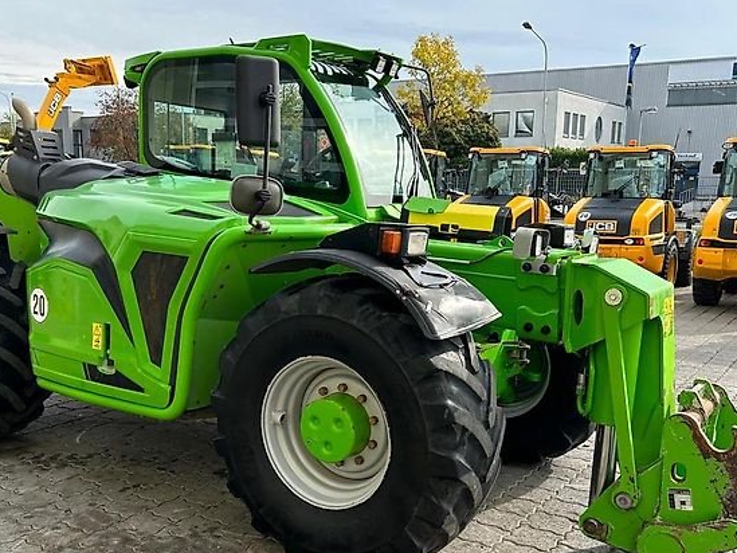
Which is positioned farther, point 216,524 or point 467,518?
point 216,524

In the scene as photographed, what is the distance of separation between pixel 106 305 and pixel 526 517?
237cm

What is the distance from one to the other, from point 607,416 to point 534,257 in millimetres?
934

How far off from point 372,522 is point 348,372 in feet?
2.04

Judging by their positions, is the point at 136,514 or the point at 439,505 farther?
the point at 136,514

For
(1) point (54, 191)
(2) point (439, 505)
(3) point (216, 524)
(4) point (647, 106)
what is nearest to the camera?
(2) point (439, 505)

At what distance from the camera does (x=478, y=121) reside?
132 feet

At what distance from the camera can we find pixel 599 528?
340 cm

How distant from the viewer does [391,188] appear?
4.57m

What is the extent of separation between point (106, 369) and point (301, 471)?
1.23 m

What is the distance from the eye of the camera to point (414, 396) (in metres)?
3.17

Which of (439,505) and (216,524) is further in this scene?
(216,524)

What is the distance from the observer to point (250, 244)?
12.6 feet

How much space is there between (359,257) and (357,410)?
631 millimetres

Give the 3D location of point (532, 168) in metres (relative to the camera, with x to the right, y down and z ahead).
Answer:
(3.09, -2.03, 16.29)

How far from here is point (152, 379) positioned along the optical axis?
3951 mm

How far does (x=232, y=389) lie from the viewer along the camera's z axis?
3.56m

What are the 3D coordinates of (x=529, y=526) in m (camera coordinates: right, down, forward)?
(0.80, 1.24, 4.15)

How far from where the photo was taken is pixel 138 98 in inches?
197

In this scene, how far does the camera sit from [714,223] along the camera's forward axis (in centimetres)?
1296

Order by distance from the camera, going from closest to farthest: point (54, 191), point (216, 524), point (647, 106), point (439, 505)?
point (439, 505)
point (216, 524)
point (54, 191)
point (647, 106)

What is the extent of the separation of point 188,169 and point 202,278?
1.26m

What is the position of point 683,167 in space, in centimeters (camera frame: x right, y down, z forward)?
(581, -201, 1604)
